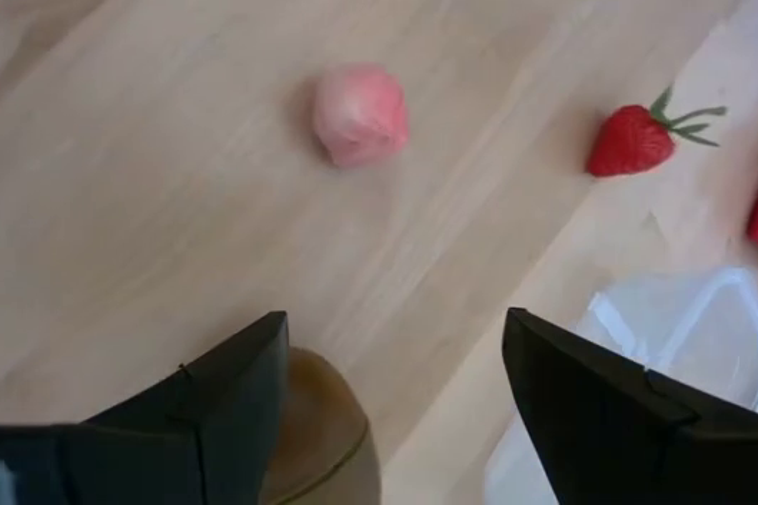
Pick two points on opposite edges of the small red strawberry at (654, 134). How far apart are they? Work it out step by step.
Real span ≈ 2.5 cm
Endpoints: (645, 108), (664, 161)
Span in pixels = sqrt((664 - 645)^2 + (161 - 108)^2) = 56 px
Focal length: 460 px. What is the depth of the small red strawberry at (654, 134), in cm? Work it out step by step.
Distance from the camera = focal length * real span / span in pixels = 460 * 2.5 / 56 = 20.5 cm
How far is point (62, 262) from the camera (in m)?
0.128
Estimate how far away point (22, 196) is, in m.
0.120
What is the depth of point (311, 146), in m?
0.155
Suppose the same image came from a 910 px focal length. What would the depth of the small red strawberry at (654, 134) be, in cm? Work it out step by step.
Distance from the camera = focal length * real span / span in pixels = 910 * 2.5 / 56 = 40.6 cm
